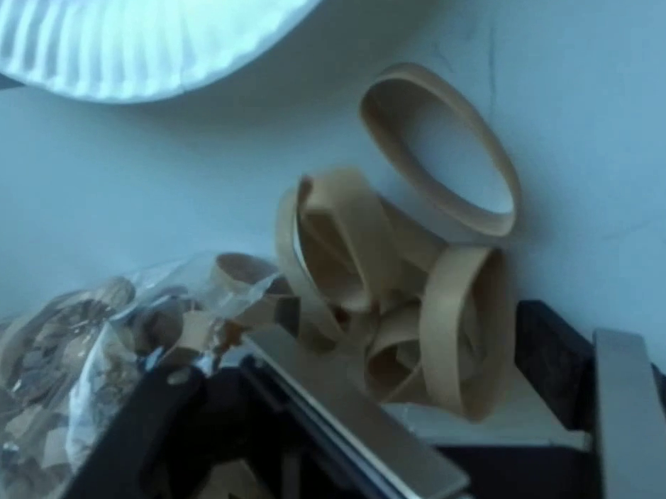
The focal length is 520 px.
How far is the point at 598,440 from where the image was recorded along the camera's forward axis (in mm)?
90

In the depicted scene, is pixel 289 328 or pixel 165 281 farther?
pixel 165 281

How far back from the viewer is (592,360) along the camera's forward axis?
128mm

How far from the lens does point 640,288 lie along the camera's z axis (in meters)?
0.150

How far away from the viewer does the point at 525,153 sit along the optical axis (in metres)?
0.142

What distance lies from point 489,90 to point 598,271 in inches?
2.42

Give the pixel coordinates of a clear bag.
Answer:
(65, 363)

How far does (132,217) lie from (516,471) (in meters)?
0.171

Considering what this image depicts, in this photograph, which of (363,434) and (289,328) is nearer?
(363,434)

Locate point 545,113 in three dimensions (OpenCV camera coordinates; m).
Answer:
(0.054, -0.035, 0.135)

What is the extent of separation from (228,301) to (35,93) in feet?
0.370

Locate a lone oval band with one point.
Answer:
(492, 143)

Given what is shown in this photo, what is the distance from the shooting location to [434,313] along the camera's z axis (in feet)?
0.449

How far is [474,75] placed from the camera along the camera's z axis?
0.136 meters

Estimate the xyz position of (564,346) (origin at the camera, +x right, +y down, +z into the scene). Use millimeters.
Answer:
(60, 25, 137)

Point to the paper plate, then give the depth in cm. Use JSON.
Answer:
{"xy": [114, 51], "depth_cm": 14.7}

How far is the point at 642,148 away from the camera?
13.2 centimetres

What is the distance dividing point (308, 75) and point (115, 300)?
0.325 feet

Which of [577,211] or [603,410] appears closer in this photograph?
[603,410]

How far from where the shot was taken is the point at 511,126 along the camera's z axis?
0.139m
